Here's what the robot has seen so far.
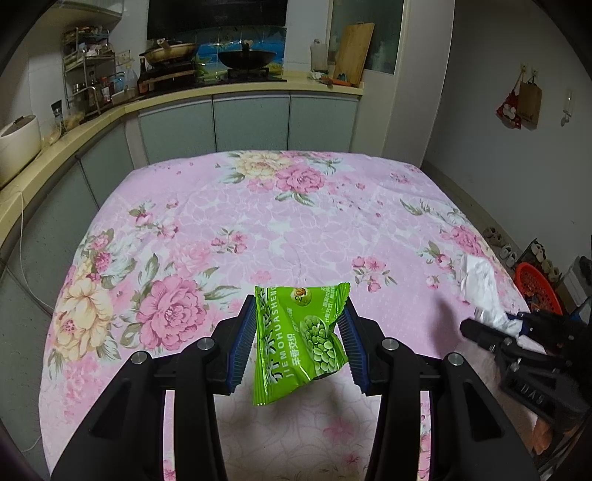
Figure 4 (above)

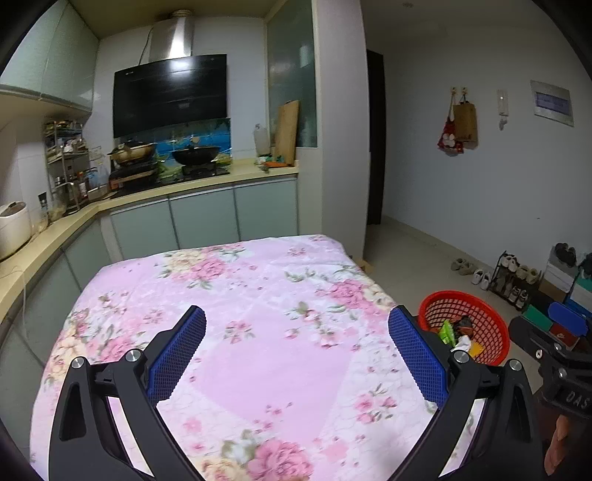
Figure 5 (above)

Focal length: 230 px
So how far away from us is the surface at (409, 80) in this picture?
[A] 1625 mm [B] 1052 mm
[A] 1625 mm
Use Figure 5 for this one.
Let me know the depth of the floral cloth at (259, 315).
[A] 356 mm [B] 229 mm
[A] 356 mm
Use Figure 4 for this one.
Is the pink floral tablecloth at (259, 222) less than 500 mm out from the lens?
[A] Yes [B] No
[A] Yes
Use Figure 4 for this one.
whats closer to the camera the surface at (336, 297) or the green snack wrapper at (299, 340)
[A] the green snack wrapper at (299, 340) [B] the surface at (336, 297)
[A] the green snack wrapper at (299, 340)
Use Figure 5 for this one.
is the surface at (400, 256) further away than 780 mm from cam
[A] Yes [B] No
[A] Yes
